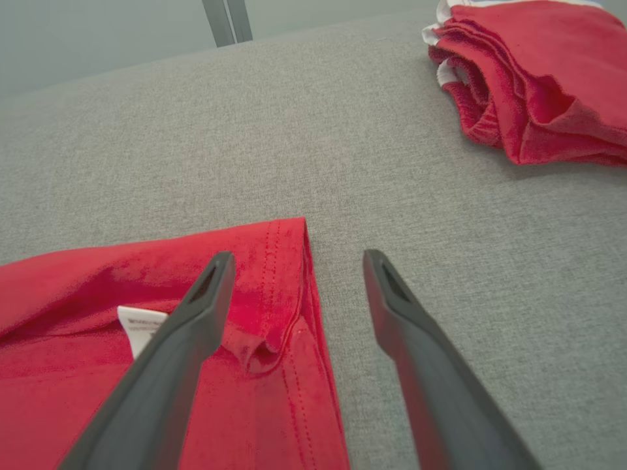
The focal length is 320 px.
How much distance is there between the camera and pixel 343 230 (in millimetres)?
187

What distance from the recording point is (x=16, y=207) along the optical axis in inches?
8.63

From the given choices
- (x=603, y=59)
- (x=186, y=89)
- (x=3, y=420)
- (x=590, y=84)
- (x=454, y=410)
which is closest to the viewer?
(x=454, y=410)

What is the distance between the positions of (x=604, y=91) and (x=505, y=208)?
87 millimetres

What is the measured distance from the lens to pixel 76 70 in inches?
23.60

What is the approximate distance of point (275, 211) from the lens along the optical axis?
19.7cm

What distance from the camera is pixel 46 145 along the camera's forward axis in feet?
0.86

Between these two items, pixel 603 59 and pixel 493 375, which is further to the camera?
pixel 603 59

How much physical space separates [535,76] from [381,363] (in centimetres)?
16.5

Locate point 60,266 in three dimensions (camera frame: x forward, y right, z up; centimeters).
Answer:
(14.8, -12.5, -1.6)

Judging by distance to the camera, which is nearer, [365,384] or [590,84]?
[365,384]

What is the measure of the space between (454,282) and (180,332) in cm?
13.9

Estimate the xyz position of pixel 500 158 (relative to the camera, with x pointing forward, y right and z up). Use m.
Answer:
(0.208, 0.116, 0.047)

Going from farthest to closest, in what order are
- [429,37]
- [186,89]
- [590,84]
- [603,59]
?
[186,89] → [429,37] → [603,59] → [590,84]

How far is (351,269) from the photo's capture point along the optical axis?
0.574 ft

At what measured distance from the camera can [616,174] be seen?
19.6 cm

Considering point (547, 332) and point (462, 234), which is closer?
point (547, 332)

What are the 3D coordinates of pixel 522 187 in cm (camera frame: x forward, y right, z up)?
(19.6, 12.1, 2.8)

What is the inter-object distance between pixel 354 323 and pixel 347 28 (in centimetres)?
32.0

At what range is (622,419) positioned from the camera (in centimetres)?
13.6

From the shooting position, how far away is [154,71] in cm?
32.8

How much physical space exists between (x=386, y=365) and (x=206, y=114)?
0.750 feet

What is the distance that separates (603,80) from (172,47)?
2.188ft
